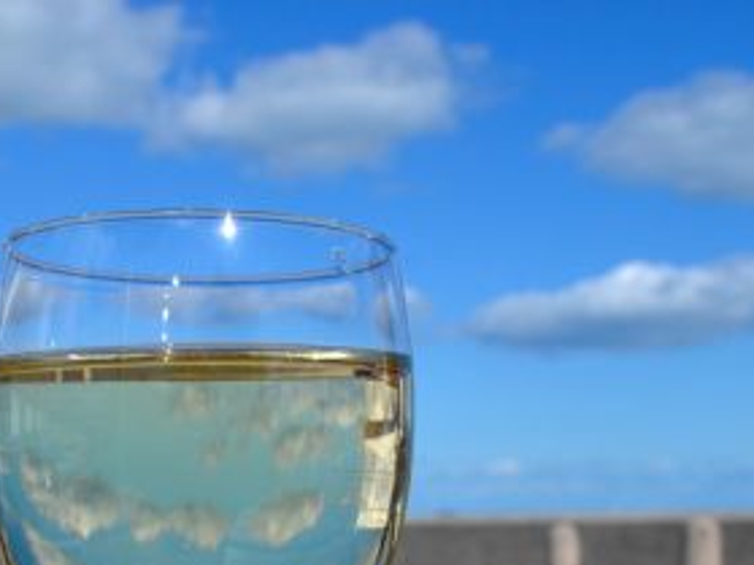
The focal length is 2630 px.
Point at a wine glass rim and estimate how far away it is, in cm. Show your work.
Position in the image: (204, 214)
Endpoints: (6, 241), (395, 250)
Span in pixels = √((395 − 6)² + (250 − 241)²) = 389 px
Physical span ≈ 6.6 cm
Distance = focal length × physical span ÷ span in pixels = 2630 × 6.6 ÷ 389 = 44.6 cm
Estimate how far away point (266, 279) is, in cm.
42.8
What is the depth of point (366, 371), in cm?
42.9
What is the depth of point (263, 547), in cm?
41.5
